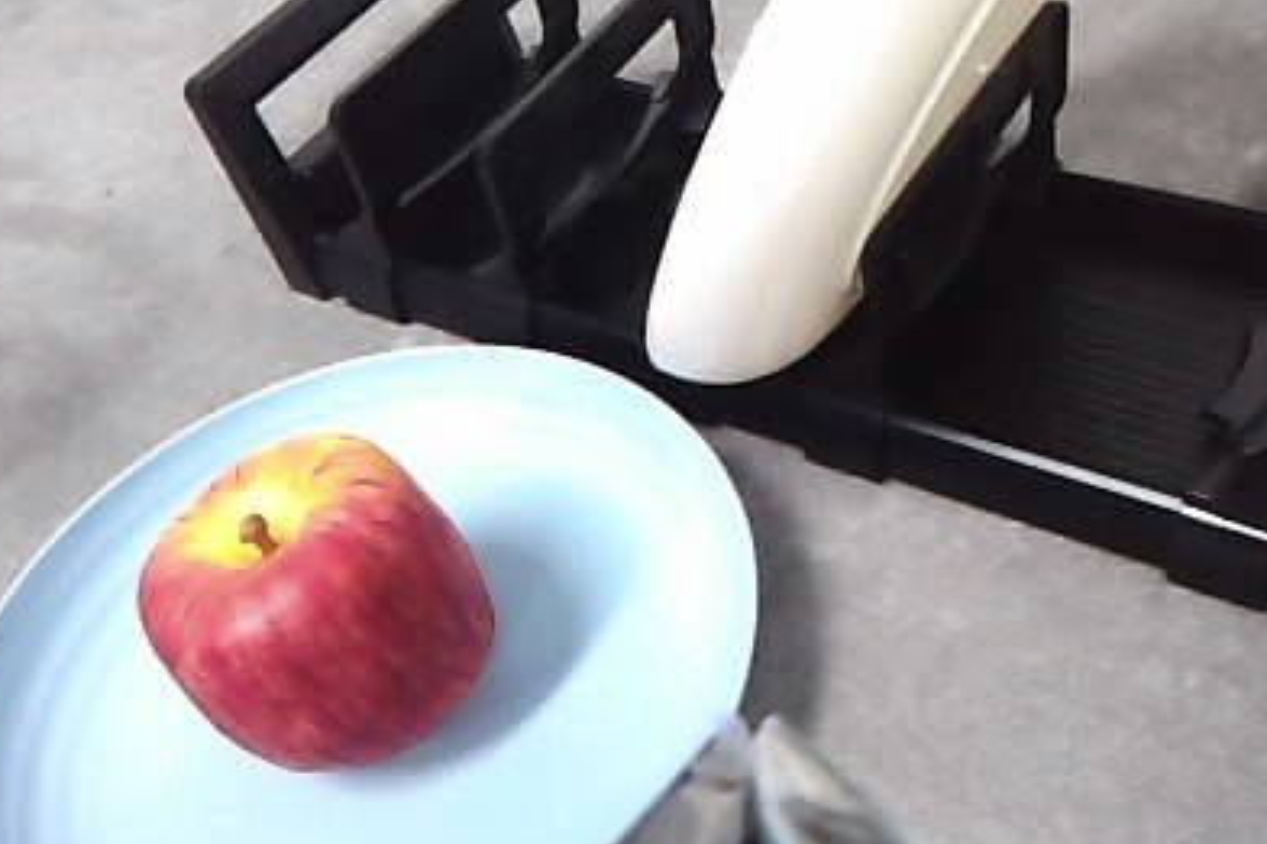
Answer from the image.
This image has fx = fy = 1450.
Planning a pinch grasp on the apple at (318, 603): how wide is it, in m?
0.073 meters
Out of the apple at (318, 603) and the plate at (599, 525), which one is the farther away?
the plate
